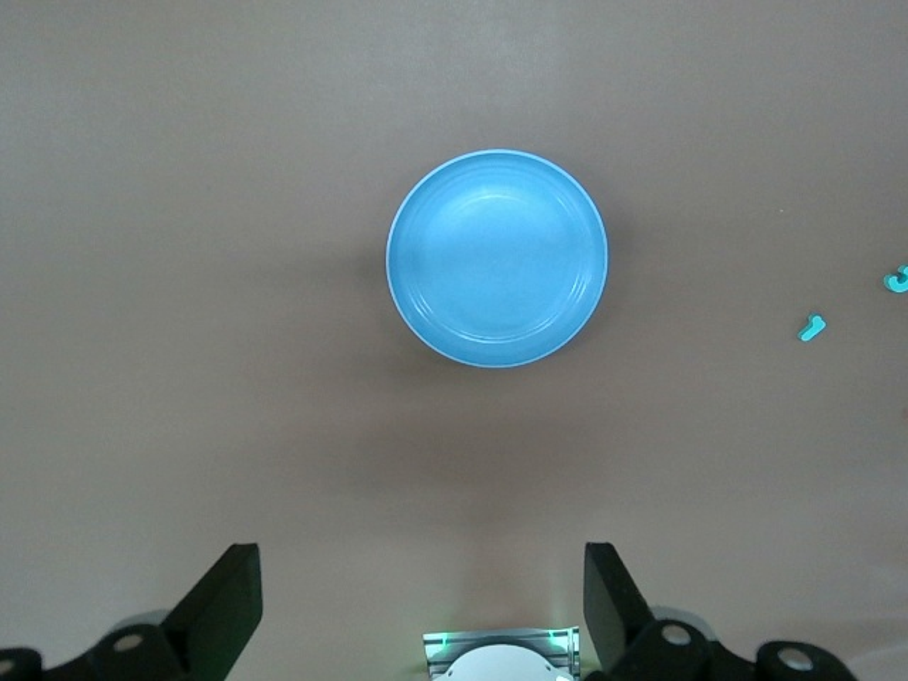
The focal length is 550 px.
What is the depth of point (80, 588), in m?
0.659
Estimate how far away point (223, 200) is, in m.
0.497
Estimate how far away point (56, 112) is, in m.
0.473
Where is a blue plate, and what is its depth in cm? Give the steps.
Position in the image: (497, 263)
Opposite edges: (386, 258), (606, 258)
Apparent size = 606 − 386 = 220 px
True size ≈ 19.6 cm
Distance = focal length × true size ÷ apparent size = 550 × 19.6 ÷ 220 = 49.0 cm
